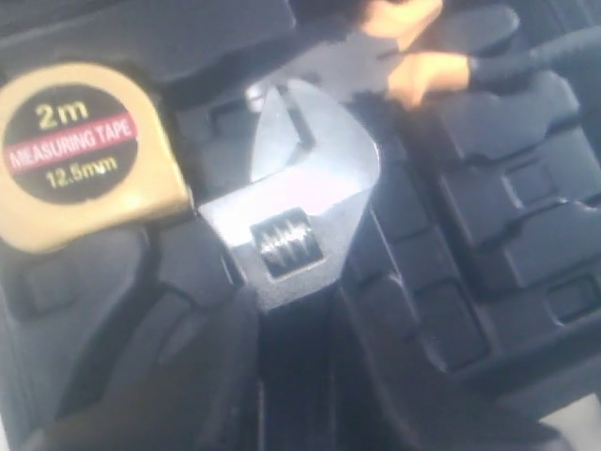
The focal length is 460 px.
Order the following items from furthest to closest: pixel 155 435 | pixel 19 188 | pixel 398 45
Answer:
pixel 398 45 → pixel 19 188 → pixel 155 435

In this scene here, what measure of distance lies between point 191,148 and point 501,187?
11.2cm

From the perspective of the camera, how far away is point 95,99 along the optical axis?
6.03 inches

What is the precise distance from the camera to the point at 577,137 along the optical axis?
0.560ft

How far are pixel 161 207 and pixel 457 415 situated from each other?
4.57 inches

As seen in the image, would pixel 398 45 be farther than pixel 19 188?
Yes

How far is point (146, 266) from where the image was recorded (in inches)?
5.94

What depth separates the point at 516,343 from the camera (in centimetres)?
16.3

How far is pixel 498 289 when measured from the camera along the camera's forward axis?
161 millimetres

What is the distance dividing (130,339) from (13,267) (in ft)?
0.142

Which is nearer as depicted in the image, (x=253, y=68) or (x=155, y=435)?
(x=155, y=435)

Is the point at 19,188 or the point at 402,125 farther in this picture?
the point at 402,125

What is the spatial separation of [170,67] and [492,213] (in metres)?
0.124

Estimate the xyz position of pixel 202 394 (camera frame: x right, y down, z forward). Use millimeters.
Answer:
(-14, 27, 66)

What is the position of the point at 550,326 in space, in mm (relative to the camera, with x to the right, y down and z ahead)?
(89, 43, 164)

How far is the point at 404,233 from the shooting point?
0.172m

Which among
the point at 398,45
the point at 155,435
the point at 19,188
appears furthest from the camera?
the point at 398,45

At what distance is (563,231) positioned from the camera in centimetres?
16.0

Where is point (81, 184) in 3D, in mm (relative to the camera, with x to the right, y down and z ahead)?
(-69, -6, 148)

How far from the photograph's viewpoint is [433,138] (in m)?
0.168

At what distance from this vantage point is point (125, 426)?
5.5cm

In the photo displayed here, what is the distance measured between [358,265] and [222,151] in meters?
0.062

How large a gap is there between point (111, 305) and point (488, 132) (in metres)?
0.140
